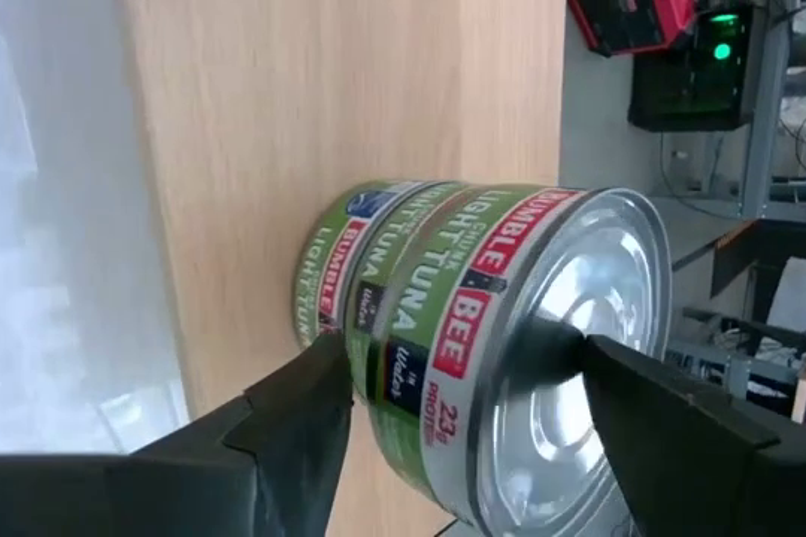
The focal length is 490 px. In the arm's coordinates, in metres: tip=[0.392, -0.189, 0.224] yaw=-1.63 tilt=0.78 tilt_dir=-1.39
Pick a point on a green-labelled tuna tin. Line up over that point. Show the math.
Green-labelled tuna tin: at (364, 203)
Spot straight below the gripper: (473, 353)
Gap right in the picture ≈ 0.013 m (as if seen from straight overhead; perspective puts the point's pixel left of the landing spot)
Gap up in the picture ≈ 0.031 m
Picture right, in the arm's axes = (cos(yaw), sin(yaw)) = (cos(-1.63), sin(-1.63)) = (-0.059, -0.998)
Picture up, in the arm's axes = (-sin(yaw), cos(yaw)) = (0.998, -0.059)
Move = gap right × picture right + gap up × picture up = 0.013 × (-0.059, -0.998) + 0.031 × (0.998, -0.059) = (0.030, -0.015) m
New position = tip + move = (0.392, -0.189) + (0.030, -0.015) = (0.422, -0.204) m
Length of the move = √(0.030² + (-0.015)²) = 0.034 m
Lined up before the move (within 0.02 m)? 0.034 ≥ 0.02, so no
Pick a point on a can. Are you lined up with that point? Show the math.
Can: at (517, 254)
Spot straight below the gripper: (473, 353)
Gap right in the picture ≈ 0.004 m
Gap up in the picture ≈ 0.023 m
Picture right, in the arm's axes = (cos(yaw), sin(yaw)) = (cos(-1.63), sin(-1.63)) = (-0.059, -0.998)
Picture up, in the arm's axes = (-sin(yaw), cos(yaw)) = (0.998, -0.059)
Move = gap right × picture right + gap up × picture up = 0.004 × (-0.059, -0.998) + 0.023 × (0.998, -0.059) = (0.023, -0.005) m
New position = tip + move = (0.392, -0.189) + (0.023, -0.005) = (0.415, -0.194) m
Length of the move = √(0.023² + (-0.005)²) = 0.024 m
Lined up (within 0.02 m)? 0.024 ≥ 0.02, so no
